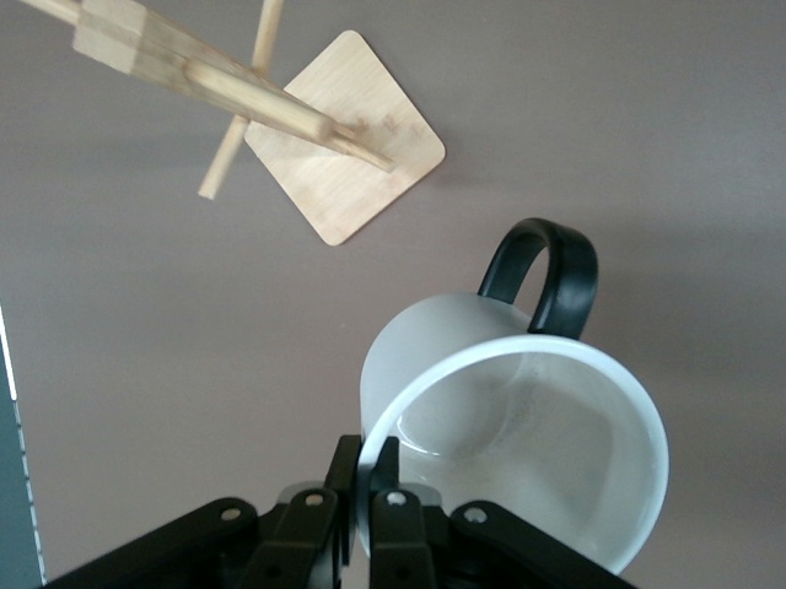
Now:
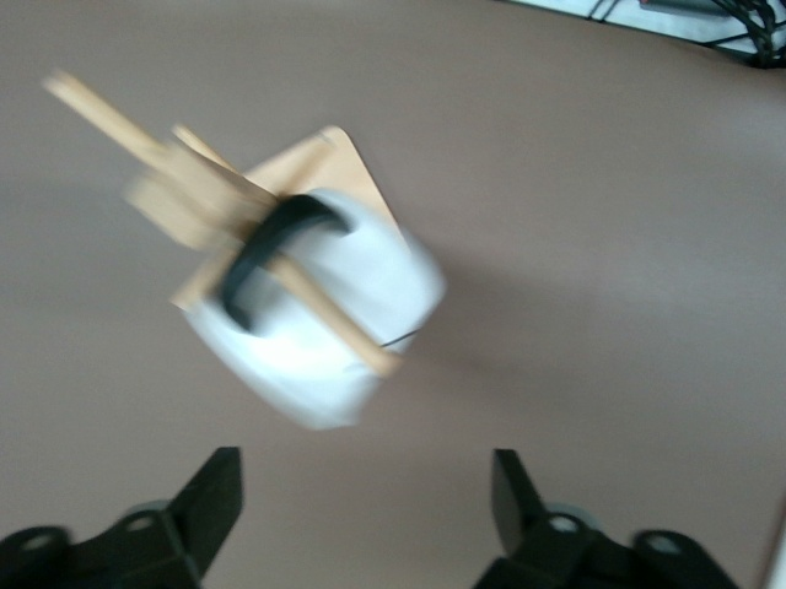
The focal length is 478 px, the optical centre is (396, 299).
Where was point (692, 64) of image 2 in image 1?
out of view
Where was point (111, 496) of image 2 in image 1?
[211, 408]
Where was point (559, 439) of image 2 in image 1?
[627, 321]
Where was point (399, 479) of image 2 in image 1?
hidden
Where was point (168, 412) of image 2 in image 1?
[244, 331]
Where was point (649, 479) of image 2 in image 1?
[740, 355]
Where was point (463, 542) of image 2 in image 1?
hidden
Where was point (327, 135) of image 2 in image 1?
[343, 39]
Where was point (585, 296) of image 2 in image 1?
[640, 160]
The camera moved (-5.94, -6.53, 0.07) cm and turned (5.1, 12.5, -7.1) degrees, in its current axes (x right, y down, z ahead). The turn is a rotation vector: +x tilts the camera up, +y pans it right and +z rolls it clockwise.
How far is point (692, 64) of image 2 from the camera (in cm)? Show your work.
Match in image 1: out of view, so can't triangulate
Depth ≈ 49.5 cm
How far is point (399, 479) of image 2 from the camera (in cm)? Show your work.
Match in image 1: hidden, so can't triangulate
Depth ≈ 52.0 cm
